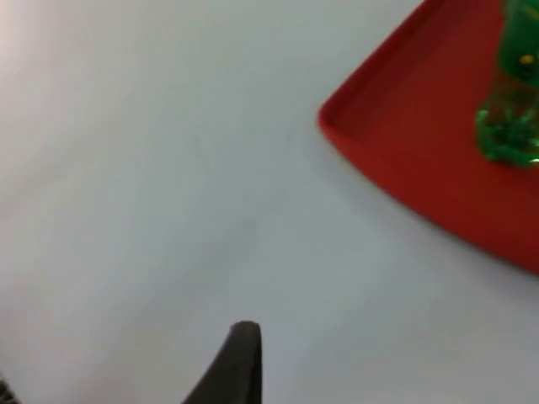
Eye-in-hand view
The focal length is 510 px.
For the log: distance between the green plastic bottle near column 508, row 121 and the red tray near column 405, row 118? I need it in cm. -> 8.8 centimeters
